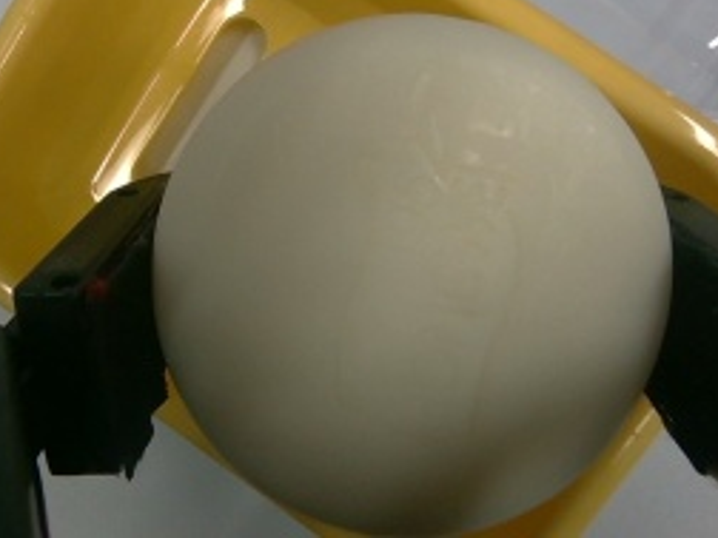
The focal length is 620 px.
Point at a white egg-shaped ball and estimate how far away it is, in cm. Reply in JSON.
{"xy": [414, 251], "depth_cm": 6.7}
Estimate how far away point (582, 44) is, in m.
0.100
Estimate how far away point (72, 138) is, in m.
0.132
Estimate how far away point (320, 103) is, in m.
0.071
